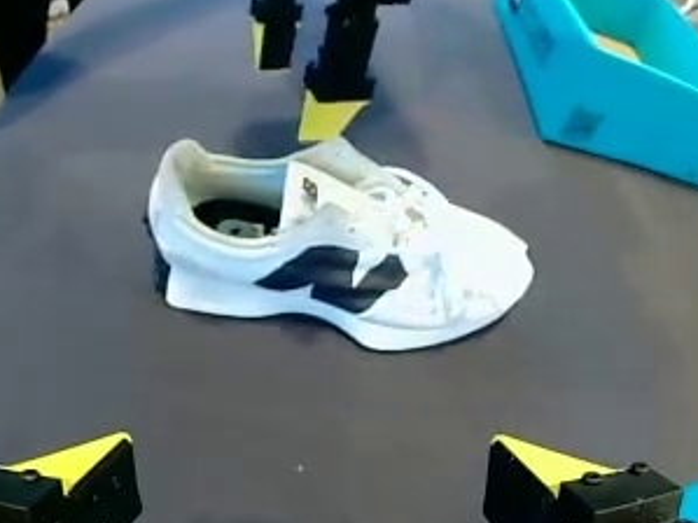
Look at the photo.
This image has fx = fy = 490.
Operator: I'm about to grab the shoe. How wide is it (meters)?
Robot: about 0.127 metres
